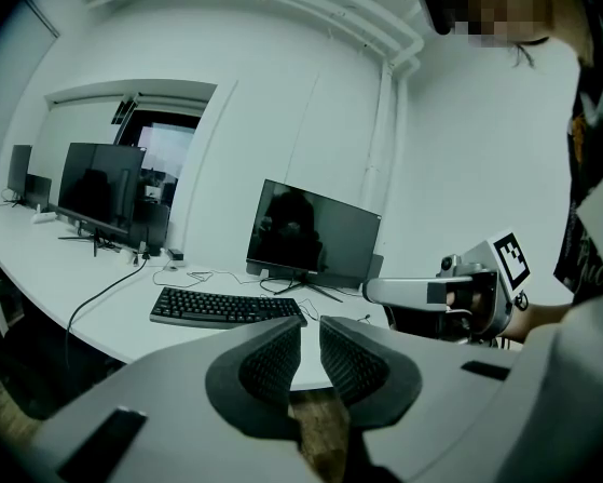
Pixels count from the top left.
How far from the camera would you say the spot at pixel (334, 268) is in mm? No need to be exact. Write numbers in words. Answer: Seven hundred eighty-eight millimetres.
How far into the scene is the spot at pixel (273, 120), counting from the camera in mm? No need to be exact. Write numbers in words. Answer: Eight hundred thirty-four millimetres.
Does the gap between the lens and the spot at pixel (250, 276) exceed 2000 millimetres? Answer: No.
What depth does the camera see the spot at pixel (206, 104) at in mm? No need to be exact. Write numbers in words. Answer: Eight hundred forty-five millimetres.
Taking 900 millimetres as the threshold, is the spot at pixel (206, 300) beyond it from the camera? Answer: No.
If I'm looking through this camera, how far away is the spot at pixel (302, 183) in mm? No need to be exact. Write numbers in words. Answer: Nine hundred thirty-four millimetres.
